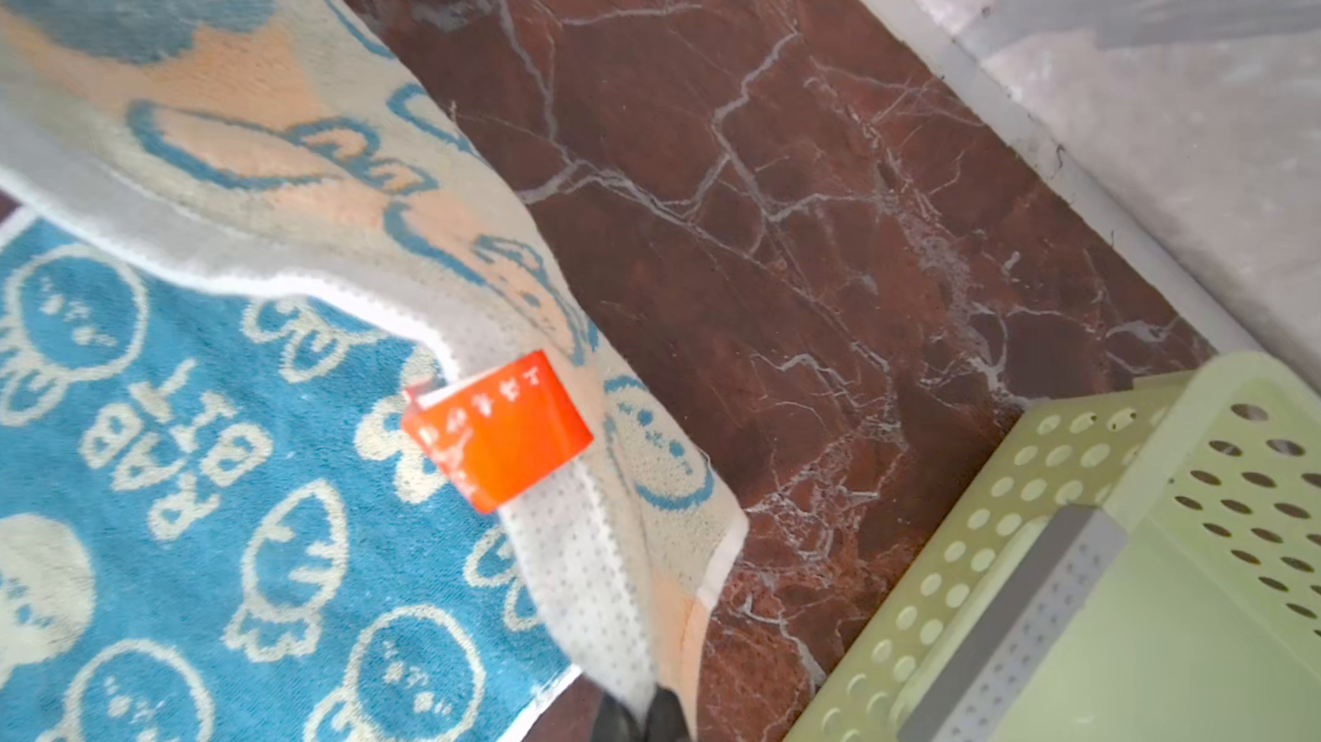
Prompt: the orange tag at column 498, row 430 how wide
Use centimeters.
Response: 2.2 centimeters.

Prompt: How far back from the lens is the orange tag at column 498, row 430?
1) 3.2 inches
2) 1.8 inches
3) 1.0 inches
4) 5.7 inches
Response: 1

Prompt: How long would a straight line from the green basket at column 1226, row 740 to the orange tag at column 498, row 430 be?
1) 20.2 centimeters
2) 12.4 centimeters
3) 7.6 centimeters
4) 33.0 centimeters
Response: 4

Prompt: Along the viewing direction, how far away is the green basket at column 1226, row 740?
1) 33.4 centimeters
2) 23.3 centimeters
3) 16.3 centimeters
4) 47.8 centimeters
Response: 2

